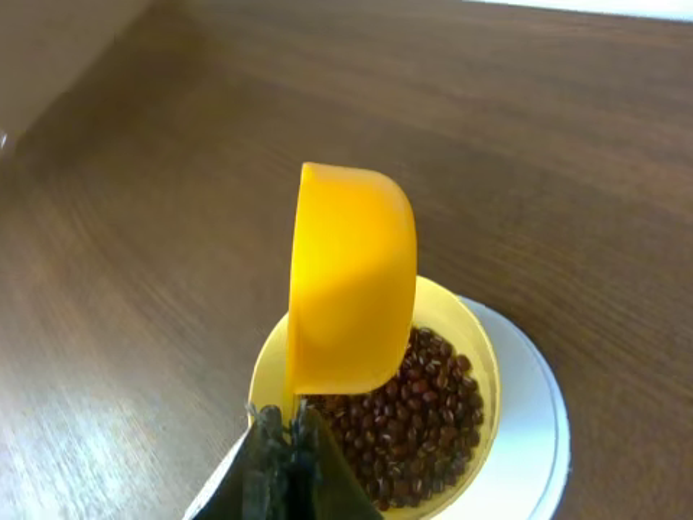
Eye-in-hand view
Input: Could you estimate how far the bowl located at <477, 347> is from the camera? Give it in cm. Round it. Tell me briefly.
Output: About 22cm.
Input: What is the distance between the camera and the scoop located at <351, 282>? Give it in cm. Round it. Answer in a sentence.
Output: It's 10cm away.
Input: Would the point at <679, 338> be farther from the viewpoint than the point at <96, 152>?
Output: nope
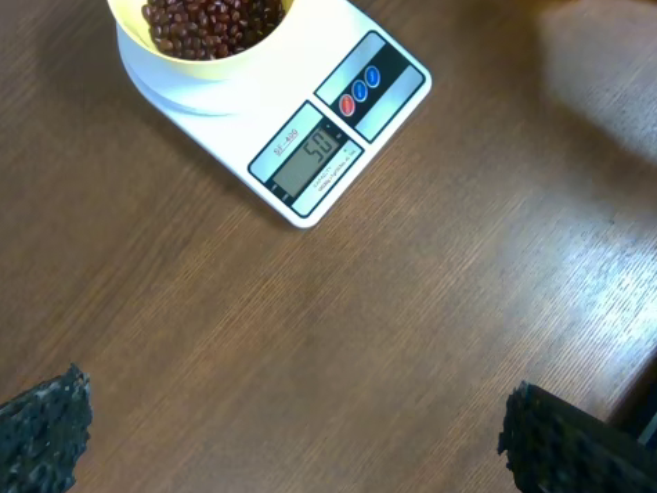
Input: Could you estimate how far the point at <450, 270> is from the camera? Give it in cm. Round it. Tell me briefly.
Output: About 33cm.
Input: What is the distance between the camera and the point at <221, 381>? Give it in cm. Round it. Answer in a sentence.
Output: It's 31cm away.
